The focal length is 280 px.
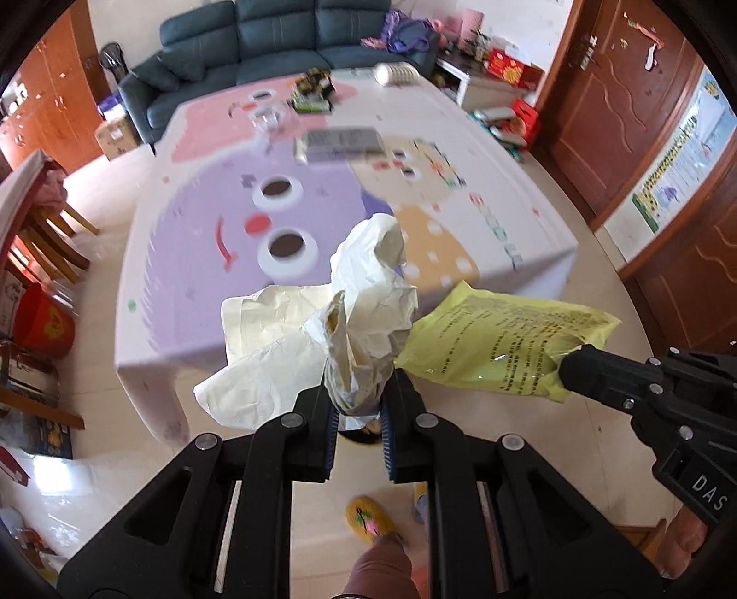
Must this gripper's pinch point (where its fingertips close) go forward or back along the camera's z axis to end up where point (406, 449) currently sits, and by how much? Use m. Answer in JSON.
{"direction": "back", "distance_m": 0.063}

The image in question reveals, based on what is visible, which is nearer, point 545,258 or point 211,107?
point 545,258

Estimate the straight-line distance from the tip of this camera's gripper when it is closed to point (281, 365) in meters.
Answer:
0.038

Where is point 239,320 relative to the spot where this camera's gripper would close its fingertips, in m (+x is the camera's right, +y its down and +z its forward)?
(-0.066, -0.019, 0.013)

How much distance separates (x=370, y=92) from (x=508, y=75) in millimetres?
1771

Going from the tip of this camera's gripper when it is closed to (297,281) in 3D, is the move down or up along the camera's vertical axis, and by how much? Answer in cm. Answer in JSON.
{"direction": "up", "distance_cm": 4.6}

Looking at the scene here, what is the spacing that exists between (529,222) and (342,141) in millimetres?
326

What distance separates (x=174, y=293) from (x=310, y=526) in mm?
897

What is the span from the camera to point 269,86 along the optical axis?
1.900ft

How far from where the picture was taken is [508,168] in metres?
0.448

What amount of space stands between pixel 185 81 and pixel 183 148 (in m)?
1.691

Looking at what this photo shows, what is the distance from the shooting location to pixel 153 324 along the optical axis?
271 millimetres

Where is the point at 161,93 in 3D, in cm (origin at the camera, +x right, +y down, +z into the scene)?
(-138.6, -137.0, 122.1)

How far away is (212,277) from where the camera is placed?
30.5 centimetres

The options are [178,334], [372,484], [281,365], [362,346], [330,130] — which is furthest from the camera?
[372,484]

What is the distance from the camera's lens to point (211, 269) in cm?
31.0

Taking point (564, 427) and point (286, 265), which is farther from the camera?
point (564, 427)

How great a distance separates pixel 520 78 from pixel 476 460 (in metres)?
2.342

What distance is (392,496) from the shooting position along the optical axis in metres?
0.773

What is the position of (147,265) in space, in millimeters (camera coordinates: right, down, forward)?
(-295, -35, 308)

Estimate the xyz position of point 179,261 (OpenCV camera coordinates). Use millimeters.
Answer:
(-236, -38, 313)

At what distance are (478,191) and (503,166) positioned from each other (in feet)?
0.408

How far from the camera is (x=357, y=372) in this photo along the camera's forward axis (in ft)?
0.287

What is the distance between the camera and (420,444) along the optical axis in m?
0.069

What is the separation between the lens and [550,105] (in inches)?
58.12

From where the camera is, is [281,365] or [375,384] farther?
[281,365]

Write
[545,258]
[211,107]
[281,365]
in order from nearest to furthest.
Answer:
[281,365] → [545,258] → [211,107]
